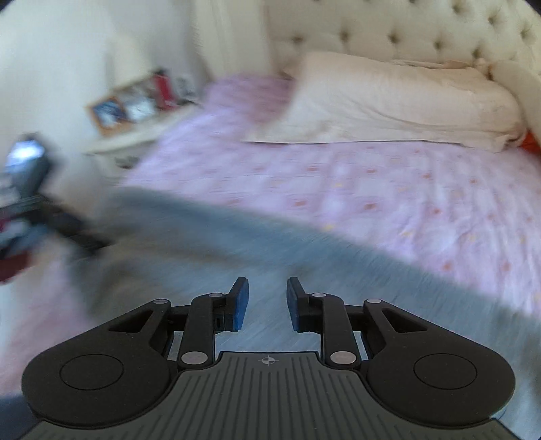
[request] Camera-to-pixel (409,121) range, in millimetres?
[reply] 421 millimetres
[request] Depth check: is pixel (179,131) in front of pixel (355,318) from the camera's point of view? Answer yes or no.
[reply] No
[request] What depth does the camera see pixel (332,177) at, in millimetres?
[reply] 356 millimetres
[request] What is the distance between the camera and pixel (459,74), in millimetres?
[reply] 519 millimetres
